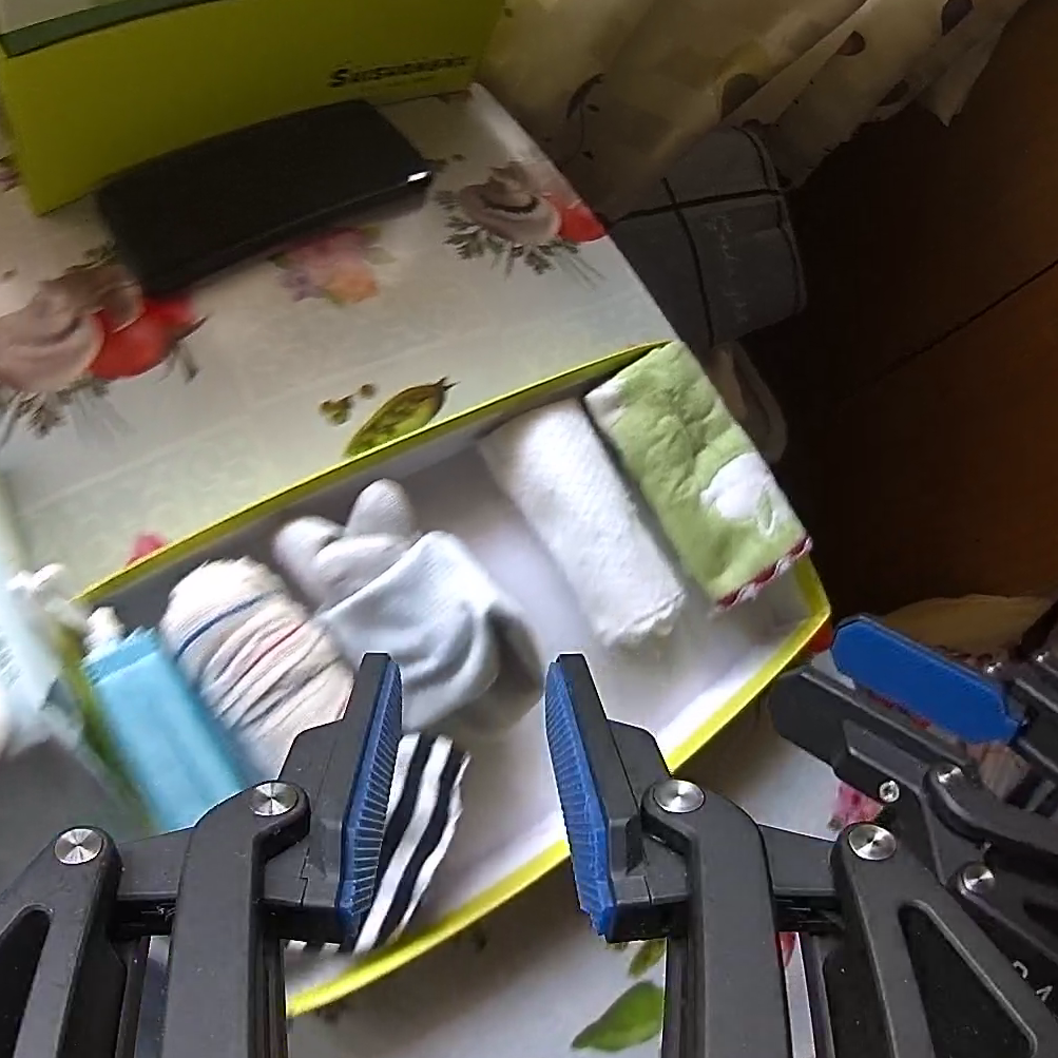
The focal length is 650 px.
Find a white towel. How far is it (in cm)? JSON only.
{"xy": [551, 461], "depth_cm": 25.4}
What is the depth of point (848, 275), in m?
0.773
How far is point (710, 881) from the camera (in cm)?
6.3
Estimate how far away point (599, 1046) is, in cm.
20.8
